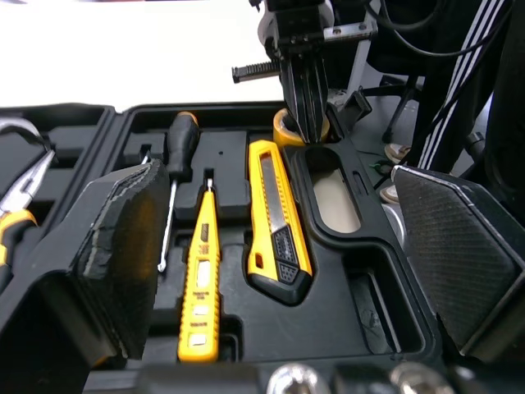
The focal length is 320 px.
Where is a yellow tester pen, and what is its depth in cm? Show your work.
Position in the image: (199, 320)
Edges: (187, 270), (218, 271)
Size in pixels = √((218 - 187)² + (271 - 270)²) = 31 px
Actual size ≈ 1.7 cm
Distance from the camera = focal length · actual size / size in pixels = 320 · 1.7 / 31 = 17.5 cm
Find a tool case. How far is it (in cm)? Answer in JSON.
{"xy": [363, 313], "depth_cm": 17.6}
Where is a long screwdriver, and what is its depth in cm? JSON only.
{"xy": [184, 131], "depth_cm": 26.2}
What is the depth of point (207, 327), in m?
0.159
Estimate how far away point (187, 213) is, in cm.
21.5
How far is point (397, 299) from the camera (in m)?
0.174
